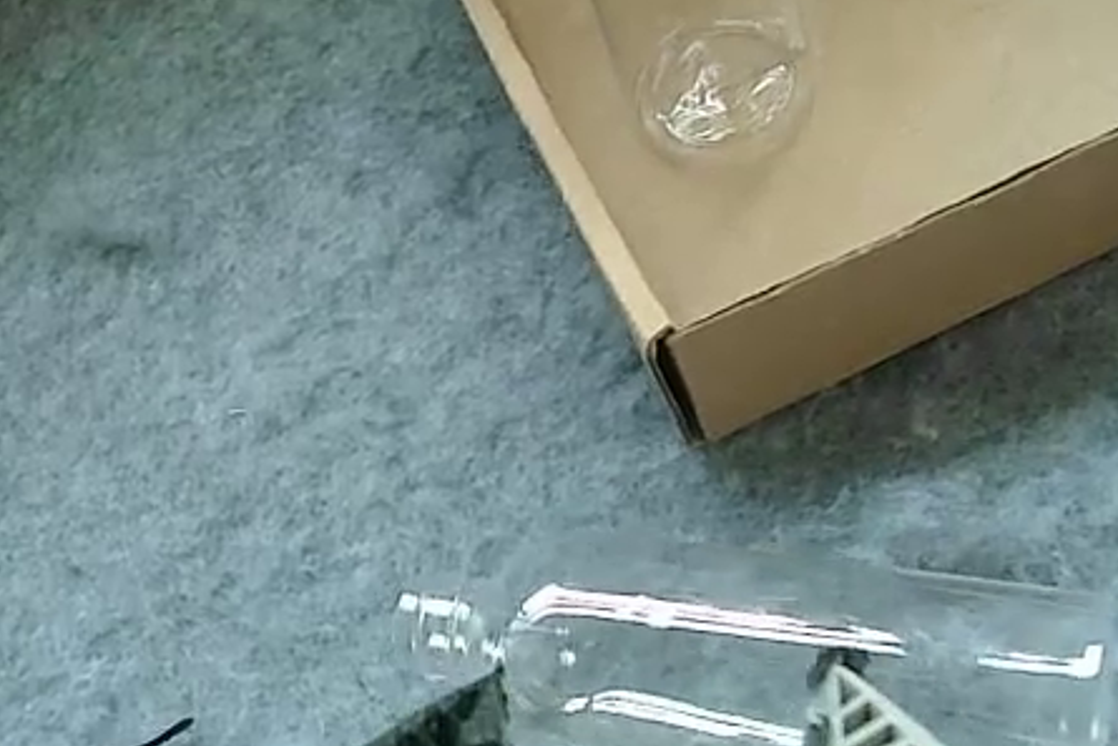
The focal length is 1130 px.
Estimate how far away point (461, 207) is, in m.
0.26
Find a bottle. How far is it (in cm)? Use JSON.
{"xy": [704, 16], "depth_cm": 25.0}
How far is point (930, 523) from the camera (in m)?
0.20
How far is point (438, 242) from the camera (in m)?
0.26
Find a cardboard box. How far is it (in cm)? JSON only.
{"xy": [1033, 101], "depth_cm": 21.9}
